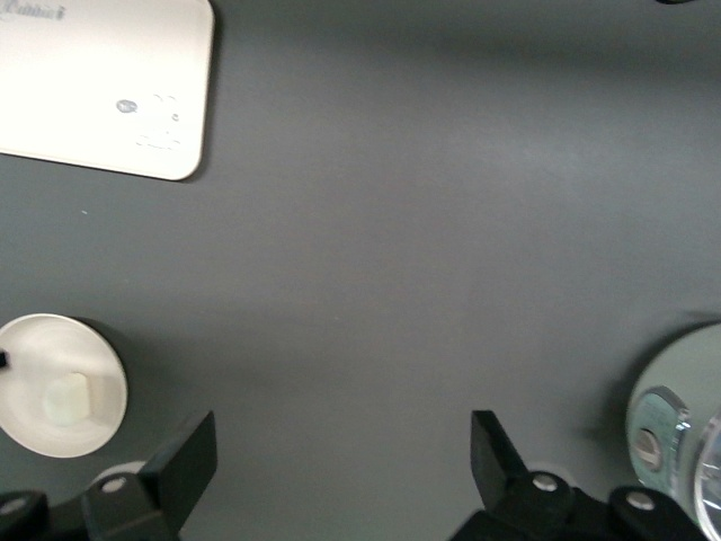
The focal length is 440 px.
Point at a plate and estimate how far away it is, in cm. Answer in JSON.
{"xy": [34, 351], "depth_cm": 59.2}
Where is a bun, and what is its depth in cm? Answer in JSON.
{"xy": [63, 399], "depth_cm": 59.7}
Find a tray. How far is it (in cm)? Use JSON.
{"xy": [103, 79], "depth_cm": 53.1}
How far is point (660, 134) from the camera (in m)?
0.483
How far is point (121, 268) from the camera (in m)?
0.568
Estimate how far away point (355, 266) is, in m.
0.538
